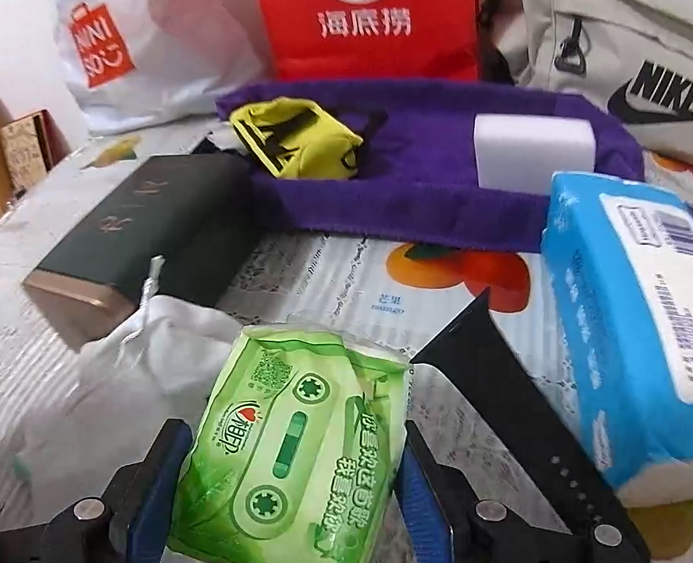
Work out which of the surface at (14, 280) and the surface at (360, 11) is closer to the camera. The surface at (14, 280)
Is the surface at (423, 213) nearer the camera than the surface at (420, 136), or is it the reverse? The surface at (423, 213)
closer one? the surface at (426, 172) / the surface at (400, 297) The surface at (400, 297)
